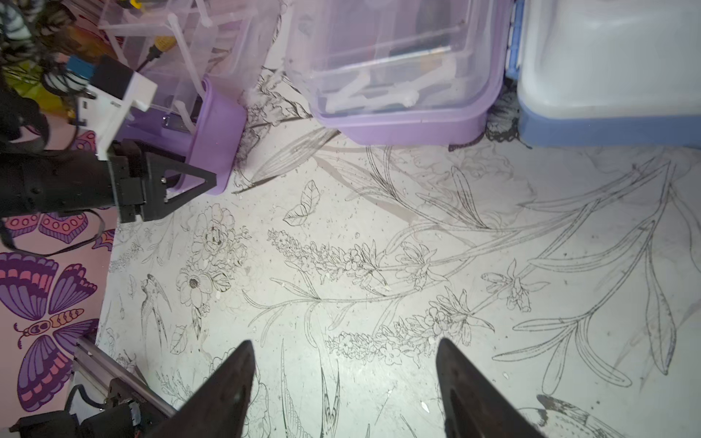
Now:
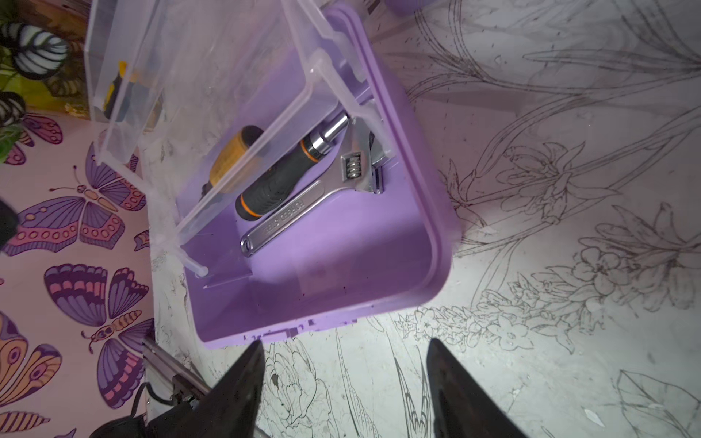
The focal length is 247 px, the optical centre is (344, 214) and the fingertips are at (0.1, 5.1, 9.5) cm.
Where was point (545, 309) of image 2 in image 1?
[409, 340]
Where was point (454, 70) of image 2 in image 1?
[382, 187]
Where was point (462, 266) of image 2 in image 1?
[371, 308]
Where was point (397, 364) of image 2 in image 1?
[322, 372]
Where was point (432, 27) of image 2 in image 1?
[374, 158]
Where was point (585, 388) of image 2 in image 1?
[423, 389]
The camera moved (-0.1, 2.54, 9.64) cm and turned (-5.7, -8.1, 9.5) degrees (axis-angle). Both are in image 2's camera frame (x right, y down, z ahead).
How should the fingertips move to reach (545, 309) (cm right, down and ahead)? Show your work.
Same point in image 1: (409, 340)
Lens distortion: small
With the camera's turn undone = (409, 340) rotated by (5.7, 8.1, -9.5) degrees = (463, 301)
Shift in x = 463 − 545 = -82 px
Pixels from centre = 463 − 344 = 119 px
Depth = (focal length × move right − pixels from centre × move ahead) / shift = (247 × (-0.1) − 119 × 9.64) / (-82) = (-24.7 − 1147.16) / (-82) = -1171.86 / (-82) = 14.3 cm
Right of the camera ≈ 11.7 cm
Down from the camera ≈ 5.2 cm
Offset = (right, down, depth) − fingertips = (11.7, 5.2, 14.3) − (0.1, 5.1, 9.5) = (11.6, 0.1, 4.8) cm
Between the fingers? no
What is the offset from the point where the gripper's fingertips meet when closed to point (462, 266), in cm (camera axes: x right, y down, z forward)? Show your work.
Same point in image 1: (371, 308)
Lens distortion: small
With the camera's turn undone = (371, 308) rotated by (5.7, 8.1, -9.5) degrees = (419, 275)
Shift in x = 419 − 462 = -43 px
Pixels from centre = 419 − 344 = 75 px
Depth = (focal length × move right − pixels from centre × move ahead) / shift = (247 × (-0.1) − 75 × 9.64) / (-43) = (-24.7 − 723) / (-43) = -747.7 / (-43) = 17.4 cm
Right of the camera ≈ 8.4 cm
Down from the camera ≈ 3.4 cm
Offset = (right, down, depth) − fingertips = (8.4, 3.4, 17.4) − (0.1, 5.1, 9.5) = (8.3, -1.7, 7.9) cm
Between the fingers? no
